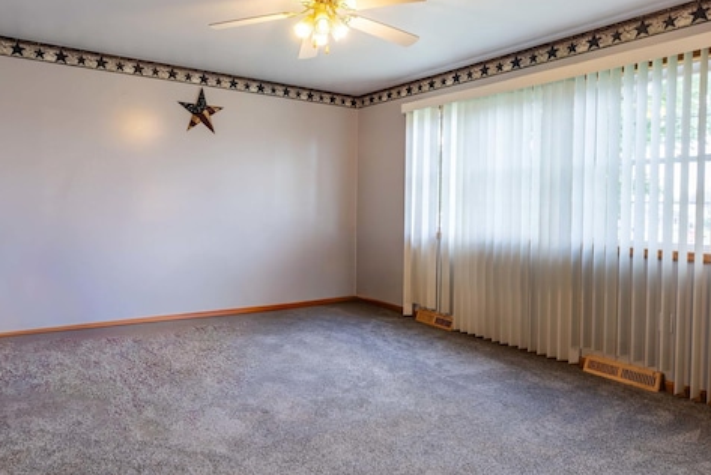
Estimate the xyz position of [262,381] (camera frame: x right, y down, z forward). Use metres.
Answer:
(-0.62, 0.95, 3.32)

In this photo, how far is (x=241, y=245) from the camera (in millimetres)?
5376

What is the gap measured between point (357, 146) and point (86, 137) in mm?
2983

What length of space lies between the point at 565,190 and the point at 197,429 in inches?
118

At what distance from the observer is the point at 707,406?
299 centimetres

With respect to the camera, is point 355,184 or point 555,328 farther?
point 355,184

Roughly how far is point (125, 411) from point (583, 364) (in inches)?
122

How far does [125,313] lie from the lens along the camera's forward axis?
479 cm

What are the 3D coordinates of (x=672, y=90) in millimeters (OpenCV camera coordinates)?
(2022, -937, 3046)

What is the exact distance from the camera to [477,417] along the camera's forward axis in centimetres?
280

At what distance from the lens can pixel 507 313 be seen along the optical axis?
4.23m

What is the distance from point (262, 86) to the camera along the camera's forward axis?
5.38m

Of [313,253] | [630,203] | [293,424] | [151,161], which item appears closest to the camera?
[293,424]

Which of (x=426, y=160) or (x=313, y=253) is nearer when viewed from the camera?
(x=426, y=160)

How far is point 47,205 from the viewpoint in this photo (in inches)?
172

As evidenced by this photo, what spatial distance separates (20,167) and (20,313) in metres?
1.27

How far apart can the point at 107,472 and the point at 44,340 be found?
2536 mm

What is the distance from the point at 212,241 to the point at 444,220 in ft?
7.97

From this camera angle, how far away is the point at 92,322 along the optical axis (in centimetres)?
463

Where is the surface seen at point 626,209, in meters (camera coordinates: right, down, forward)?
(1.87, -0.20, 3.36)

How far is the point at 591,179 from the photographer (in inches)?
140

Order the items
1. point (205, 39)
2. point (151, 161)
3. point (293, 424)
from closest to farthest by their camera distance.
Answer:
point (293, 424) < point (205, 39) < point (151, 161)

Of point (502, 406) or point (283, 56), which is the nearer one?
point (502, 406)
